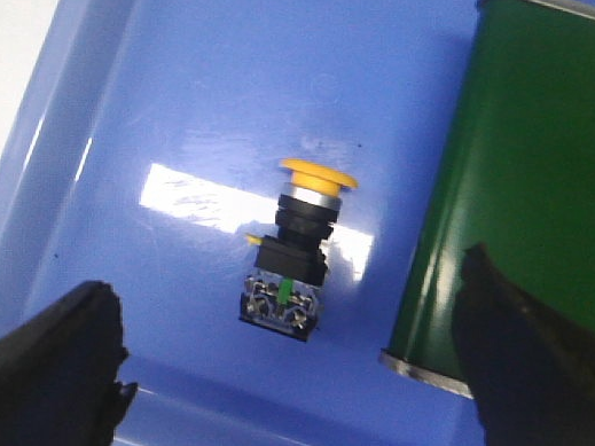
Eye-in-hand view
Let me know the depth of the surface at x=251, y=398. 28.3 centimetres
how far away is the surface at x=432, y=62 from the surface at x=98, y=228 19.1 centimetres
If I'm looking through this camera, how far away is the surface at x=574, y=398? 7.8 centimetres
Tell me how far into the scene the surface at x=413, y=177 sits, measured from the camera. 28.8 centimetres
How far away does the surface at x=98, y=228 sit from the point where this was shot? 28.4 centimetres
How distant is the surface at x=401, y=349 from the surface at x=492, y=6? 14.4 centimetres
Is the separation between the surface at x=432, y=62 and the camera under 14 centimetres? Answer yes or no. no
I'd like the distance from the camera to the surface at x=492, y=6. 23.0 centimetres
